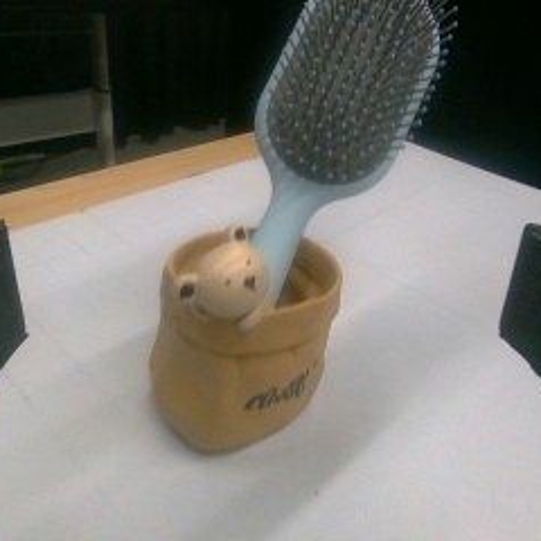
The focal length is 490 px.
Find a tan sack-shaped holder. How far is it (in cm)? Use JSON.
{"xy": [244, 361], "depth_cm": 19.1}
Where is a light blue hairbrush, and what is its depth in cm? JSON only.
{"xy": [346, 107], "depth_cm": 22.1}
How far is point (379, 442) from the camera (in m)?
0.233
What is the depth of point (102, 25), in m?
1.611
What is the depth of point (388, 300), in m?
0.330
